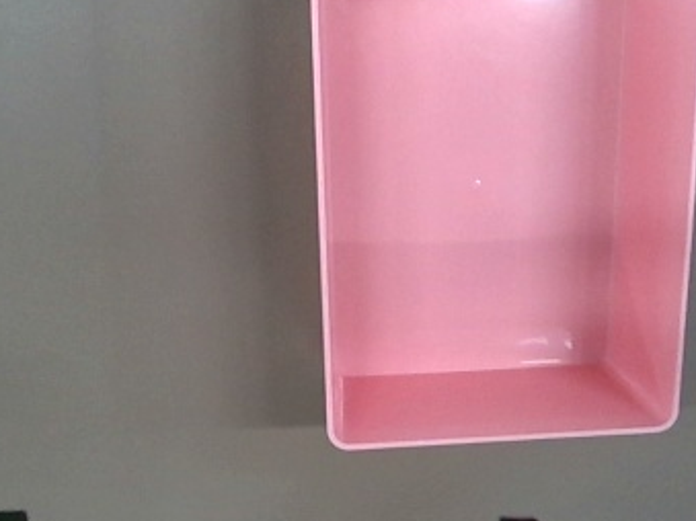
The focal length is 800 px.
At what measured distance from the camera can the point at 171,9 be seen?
0.55 metres

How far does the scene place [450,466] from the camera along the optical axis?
65.8 cm

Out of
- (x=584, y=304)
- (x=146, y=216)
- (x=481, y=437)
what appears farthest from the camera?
(x=584, y=304)

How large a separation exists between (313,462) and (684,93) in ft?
1.28

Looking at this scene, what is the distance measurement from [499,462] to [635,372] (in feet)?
0.45

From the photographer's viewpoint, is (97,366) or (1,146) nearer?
(1,146)

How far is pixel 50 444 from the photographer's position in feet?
2.06

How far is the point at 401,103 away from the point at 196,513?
37.0 cm

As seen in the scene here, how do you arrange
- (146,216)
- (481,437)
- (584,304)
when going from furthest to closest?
(584,304) → (146,216) → (481,437)

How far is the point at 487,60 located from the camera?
57.7 cm

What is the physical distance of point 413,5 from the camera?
0.56 metres

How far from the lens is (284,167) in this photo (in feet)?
1.93

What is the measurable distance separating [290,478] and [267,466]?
2.2 centimetres

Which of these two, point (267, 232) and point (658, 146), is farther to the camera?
point (267, 232)

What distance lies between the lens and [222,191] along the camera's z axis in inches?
23.16

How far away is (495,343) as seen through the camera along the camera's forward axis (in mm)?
633

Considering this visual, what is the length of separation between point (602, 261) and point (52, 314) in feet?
1.40

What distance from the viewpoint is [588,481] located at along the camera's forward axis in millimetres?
671

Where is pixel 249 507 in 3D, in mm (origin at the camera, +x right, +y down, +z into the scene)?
(-82, 204, 656)

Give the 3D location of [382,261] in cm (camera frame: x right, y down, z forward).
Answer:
(2.6, 0.1, 60.9)

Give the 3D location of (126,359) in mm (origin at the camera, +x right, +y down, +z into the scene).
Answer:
(-173, 78, 616)

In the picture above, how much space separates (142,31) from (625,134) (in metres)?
0.36

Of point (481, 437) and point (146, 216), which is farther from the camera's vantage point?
point (146, 216)
